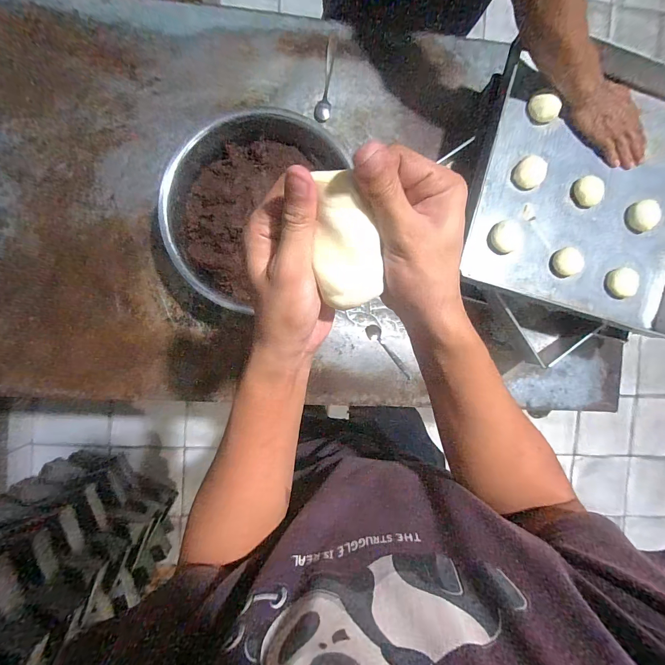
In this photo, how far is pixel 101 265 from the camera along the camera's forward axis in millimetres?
692

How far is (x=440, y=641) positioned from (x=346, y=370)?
21.12 inches

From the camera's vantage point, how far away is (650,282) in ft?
2.126

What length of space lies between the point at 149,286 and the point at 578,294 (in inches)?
33.26

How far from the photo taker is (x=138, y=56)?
0.666 m

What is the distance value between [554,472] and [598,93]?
2.227 ft

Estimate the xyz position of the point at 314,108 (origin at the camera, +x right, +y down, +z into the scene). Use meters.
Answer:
(-0.038, -0.469, 0.704)

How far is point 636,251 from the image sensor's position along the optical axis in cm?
64.5

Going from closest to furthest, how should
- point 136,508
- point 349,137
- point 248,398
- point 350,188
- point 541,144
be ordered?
point 350,188, point 248,398, point 541,144, point 349,137, point 136,508

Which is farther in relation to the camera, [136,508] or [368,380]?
[136,508]

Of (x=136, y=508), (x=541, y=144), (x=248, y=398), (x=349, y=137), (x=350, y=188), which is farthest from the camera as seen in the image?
(x=136, y=508)

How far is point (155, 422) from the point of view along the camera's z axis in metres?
1.489

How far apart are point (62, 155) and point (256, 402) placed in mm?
730

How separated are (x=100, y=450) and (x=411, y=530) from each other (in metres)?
1.530

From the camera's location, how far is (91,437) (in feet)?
4.502

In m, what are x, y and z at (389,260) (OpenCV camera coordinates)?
(0.039, -0.049, 0.231)

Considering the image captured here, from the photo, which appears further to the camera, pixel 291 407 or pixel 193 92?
pixel 193 92

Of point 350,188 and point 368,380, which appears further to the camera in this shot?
point 368,380

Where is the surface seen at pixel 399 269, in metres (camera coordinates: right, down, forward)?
(0.046, -0.043, 0.229)

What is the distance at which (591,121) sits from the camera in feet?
2.036

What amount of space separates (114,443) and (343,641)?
156.5 cm

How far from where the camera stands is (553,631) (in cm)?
18.8

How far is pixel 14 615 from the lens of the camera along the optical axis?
75.2 cm
